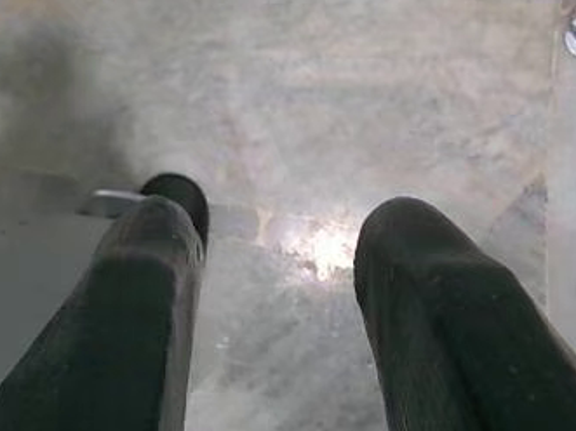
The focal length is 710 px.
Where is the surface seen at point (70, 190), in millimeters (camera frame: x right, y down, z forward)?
(-194, -22, 611)

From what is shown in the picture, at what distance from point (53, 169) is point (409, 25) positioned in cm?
34.3

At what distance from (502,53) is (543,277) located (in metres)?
0.204

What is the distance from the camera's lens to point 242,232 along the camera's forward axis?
0.628m

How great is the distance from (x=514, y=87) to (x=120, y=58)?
1.152 feet

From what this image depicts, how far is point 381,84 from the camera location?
633 millimetres

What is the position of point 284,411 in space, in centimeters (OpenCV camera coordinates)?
(-0.5, 17.5, 63.8)

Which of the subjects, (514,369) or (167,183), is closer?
(514,369)

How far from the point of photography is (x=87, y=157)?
61.1 centimetres

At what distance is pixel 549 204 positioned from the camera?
2.146 ft

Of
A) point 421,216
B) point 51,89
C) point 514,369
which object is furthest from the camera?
point 51,89

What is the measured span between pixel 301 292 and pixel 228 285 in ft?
0.215

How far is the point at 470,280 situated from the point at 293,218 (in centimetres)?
55.8

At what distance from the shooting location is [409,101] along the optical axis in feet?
2.089

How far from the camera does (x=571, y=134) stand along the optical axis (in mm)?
652

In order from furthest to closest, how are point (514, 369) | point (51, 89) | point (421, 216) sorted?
point (51, 89)
point (421, 216)
point (514, 369)

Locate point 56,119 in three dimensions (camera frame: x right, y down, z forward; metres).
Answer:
(-0.206, -0.086, 0.606)

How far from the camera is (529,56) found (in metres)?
0.644

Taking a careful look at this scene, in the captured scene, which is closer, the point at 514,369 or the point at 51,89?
the point at 514,369

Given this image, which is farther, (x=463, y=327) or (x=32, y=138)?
(x=32, y=138)

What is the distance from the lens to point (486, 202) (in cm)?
64.9

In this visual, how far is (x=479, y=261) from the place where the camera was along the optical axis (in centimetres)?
7.9

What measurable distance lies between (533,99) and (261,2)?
0.842 feet
